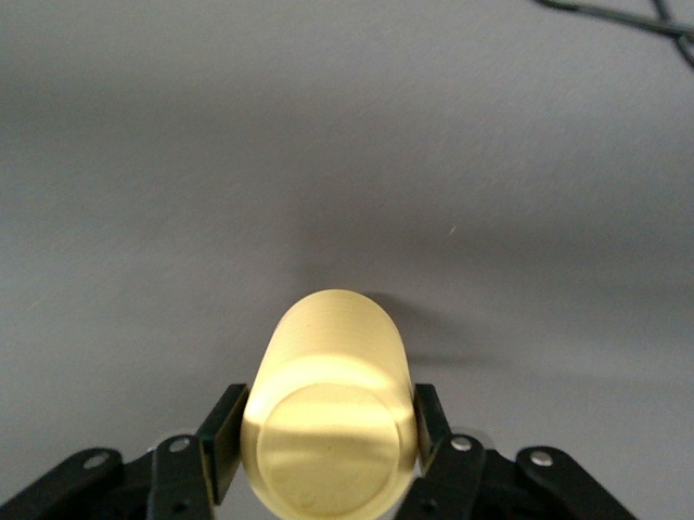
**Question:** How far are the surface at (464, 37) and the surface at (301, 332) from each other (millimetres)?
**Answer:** 187 millimetres

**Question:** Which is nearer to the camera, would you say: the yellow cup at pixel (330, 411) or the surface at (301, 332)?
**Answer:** the yellow cup at pixel (330, 411)

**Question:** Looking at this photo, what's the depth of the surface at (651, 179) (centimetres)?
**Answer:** 23.3 centimetres

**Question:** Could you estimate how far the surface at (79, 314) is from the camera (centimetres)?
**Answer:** 24.3 centimetres

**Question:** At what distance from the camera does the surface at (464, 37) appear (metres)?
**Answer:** 0.230 metres

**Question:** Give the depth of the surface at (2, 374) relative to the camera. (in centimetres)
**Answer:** 24.6 centimetres

